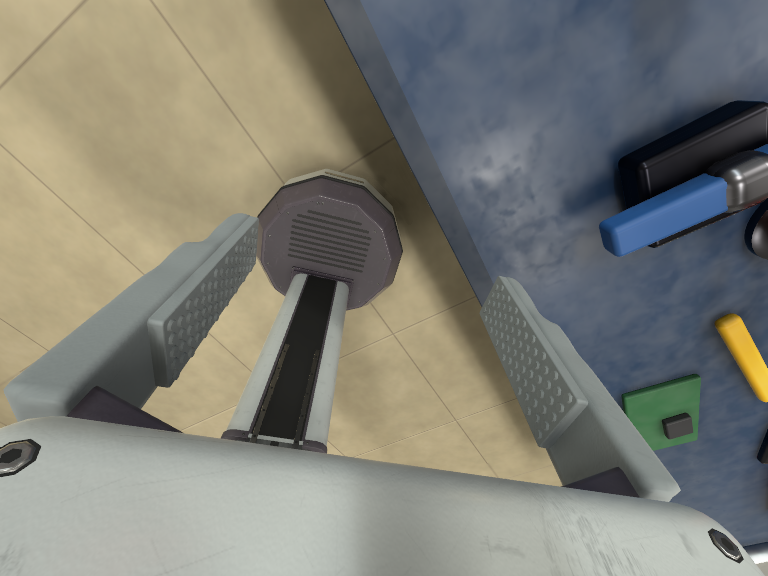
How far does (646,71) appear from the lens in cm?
38.1

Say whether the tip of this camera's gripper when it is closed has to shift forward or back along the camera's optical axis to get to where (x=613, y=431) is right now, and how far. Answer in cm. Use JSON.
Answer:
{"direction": "back", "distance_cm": 6.5}

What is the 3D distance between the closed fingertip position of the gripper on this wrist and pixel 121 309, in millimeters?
93

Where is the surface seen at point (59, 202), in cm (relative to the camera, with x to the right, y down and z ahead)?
(-129.1, -34.0, 131.2)

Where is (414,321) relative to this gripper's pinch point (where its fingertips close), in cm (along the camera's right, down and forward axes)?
(15.4, 17.5, 149.8)

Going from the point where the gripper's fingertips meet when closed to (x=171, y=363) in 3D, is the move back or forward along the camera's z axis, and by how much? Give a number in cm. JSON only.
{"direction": "back", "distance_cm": 6.4}

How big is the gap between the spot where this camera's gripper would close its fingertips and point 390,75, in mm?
333

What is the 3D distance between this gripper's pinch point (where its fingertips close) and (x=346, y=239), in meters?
1.013

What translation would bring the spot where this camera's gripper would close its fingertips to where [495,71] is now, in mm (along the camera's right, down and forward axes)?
(130, -241, 233)

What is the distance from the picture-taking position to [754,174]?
352 mm

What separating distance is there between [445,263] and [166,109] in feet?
3.928

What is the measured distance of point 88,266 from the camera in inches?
57.55

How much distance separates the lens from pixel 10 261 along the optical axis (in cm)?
144.4

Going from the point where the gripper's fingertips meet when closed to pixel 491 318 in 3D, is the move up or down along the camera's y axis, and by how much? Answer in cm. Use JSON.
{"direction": "down", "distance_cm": 2.1}

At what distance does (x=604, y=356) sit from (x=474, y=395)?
1.417 m

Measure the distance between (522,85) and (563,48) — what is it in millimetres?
52

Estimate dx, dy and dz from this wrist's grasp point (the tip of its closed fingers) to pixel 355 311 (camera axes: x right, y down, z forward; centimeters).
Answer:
(-13.7, 12.2, 146.1)

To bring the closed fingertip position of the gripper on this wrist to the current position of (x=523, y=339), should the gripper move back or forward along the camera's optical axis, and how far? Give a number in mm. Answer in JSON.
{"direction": "back", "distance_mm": 27}

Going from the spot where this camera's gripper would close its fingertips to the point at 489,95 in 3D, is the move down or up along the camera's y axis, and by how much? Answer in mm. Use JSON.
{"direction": "up", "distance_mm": 221}

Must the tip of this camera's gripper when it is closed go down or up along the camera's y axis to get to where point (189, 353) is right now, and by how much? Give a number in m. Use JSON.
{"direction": "down", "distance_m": 0.026}
